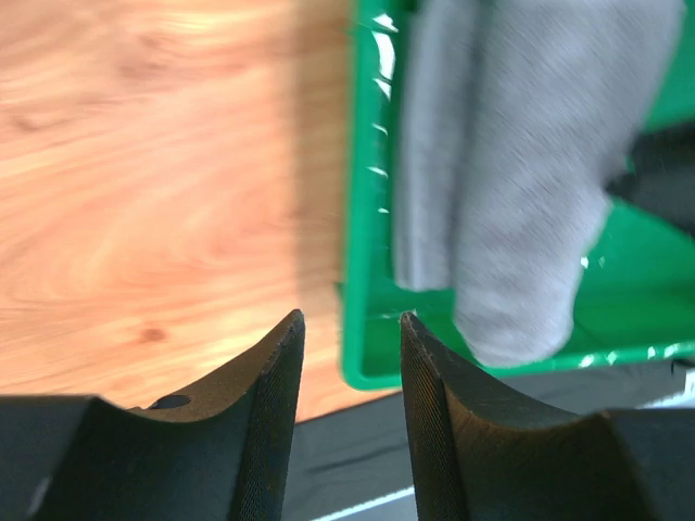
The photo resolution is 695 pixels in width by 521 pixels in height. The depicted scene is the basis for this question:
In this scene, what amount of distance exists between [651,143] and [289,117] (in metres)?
0.179

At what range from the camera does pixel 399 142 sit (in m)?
0.242

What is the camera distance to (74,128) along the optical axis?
22.0 cm

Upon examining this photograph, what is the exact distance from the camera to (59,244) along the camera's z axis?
9.64 inches

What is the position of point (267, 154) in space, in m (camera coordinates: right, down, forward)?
(-0.051, -0.064, 0.247)

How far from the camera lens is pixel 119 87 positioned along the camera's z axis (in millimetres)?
217

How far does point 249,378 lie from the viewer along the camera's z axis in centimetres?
8.7

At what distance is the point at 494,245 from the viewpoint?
0.690 ft

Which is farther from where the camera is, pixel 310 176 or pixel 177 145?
pixel 310 176

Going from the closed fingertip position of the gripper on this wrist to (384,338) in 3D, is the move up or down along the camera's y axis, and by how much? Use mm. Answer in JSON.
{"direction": "down", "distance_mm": 30}

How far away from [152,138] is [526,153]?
0.193 metres

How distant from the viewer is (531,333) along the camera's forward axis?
0.220 metres

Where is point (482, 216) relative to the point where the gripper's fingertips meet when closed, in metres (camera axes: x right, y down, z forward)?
(0.064, -0.044, 0.059)

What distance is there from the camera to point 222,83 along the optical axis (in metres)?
0.226

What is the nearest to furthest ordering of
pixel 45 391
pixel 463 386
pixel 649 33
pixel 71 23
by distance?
1. pixel 463 386
2. pixel 649 33
3. pixel 71 23
4. pixel 45 391

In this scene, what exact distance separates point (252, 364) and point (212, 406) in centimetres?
2.7

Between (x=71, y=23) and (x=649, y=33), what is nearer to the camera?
(x=649, y=33)

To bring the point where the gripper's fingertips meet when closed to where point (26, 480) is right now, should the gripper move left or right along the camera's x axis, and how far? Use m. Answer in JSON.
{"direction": "left", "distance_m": 0.022}

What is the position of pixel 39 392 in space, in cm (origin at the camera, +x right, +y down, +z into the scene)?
(-21.4, 8.7, 28.4)

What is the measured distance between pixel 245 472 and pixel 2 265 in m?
0.258

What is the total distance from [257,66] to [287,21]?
0.091 feet

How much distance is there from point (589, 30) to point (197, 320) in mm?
266

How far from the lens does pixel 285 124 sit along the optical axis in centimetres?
24.1

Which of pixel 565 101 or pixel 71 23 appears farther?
pixel 71 23

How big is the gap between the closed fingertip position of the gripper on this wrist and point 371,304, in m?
0.157

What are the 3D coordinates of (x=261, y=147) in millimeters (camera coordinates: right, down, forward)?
(-54, -67, 244)

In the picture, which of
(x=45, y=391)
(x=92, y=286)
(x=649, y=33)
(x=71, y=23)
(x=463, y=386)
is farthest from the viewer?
(x=45, y=391)
